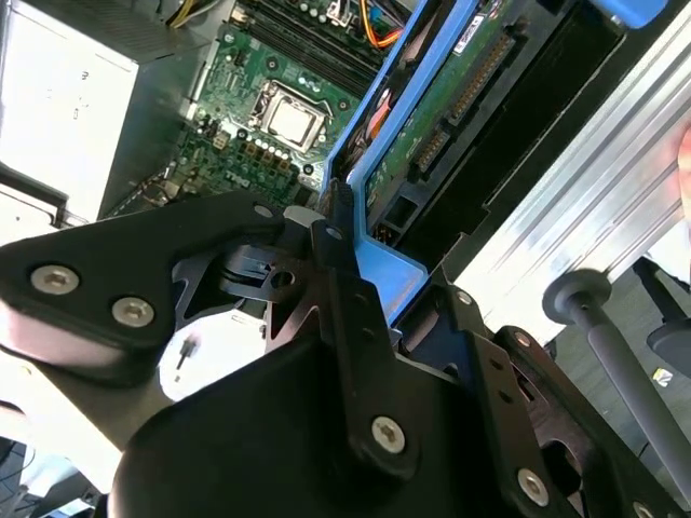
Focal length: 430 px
Question: How far away from the viewer does the CPU sit? Give it in meters. Digits only.
Answer: 0.412

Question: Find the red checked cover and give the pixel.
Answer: No red checked cover in view

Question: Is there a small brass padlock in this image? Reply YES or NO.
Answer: NO

